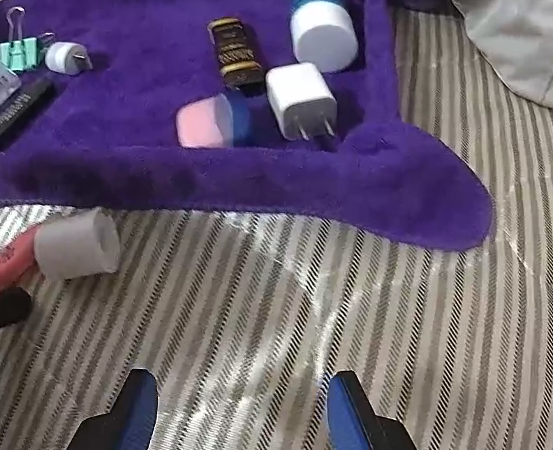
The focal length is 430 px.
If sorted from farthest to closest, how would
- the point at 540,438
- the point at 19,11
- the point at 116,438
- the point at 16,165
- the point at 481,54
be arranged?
the point at 19,11 → the point at 481,54 → the point at 16,165 → the point at 540,438 → the point at 116,438

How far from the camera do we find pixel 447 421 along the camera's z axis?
14.3 centimetres

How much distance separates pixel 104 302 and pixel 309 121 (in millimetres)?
127

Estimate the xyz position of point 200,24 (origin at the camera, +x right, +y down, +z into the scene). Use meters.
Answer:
(-0.051, -0.145, 0.281)

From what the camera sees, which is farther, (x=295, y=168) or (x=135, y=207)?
(x=135, y=207)

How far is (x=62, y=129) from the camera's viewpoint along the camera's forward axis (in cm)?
23.6

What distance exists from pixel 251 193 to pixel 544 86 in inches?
7.50

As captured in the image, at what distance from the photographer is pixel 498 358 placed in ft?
0.506

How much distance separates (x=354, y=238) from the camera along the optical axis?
0.186m

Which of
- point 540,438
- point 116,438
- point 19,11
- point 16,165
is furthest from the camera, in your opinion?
point 19,11

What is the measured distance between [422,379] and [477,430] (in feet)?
0.103

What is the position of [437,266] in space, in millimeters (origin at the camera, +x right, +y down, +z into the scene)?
(70, 17, 177)

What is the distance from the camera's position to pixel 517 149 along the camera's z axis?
0.212 metres

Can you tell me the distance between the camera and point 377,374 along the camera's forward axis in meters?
0.155

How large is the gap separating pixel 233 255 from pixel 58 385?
9.7 centimetres

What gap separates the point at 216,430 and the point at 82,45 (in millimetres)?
286

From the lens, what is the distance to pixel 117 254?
185mm

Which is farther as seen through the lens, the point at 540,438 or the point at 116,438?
the point at 540,438

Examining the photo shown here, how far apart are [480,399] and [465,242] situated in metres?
0.067

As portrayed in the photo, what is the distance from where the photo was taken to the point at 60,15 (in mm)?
305

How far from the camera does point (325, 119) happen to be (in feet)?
0.659

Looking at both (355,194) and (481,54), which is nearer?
(355,194)

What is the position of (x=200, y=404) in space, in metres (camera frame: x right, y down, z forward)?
(-0.029, 0.068, 0.152)
